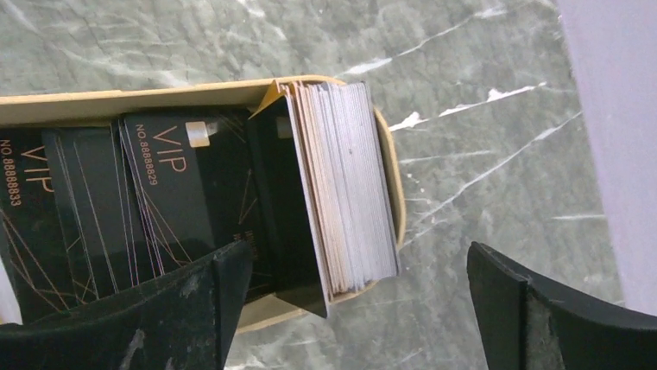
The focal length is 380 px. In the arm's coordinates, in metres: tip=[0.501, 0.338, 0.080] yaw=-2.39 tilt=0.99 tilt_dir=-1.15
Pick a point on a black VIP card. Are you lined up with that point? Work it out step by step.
Black VIP card: pixel (189, 151)
Where the gripper would land if lowered vertically: (351, 249)
Error right in the image ≈ -0.061 m
Error up in the image ≈ 0.042 m
Image right, in the arm's axes = (cos(yaw), sin(yaw)) = (cos(-2.39), sin(-2.39)) = (-0.731, -0.683)
Image up, in the arm's axes = (-sin(yaw), cos(yaw)) = (0.683, -0.731)
Move = error right × image right + error up × image up = -0.061 × (-0.731, -0.683) + 0.042 × (0.683, -0.731) = (0.073, 0.011) m
Target = tip + move = (0.501, 0.338) + (0.073, 0.011) = (0.574, 0.349) m
Distance to move = √(0.073² + 0.011²) = 0.074 m
Lined up (within 0.02 m)? 0.074 ≥ 0.02, so no
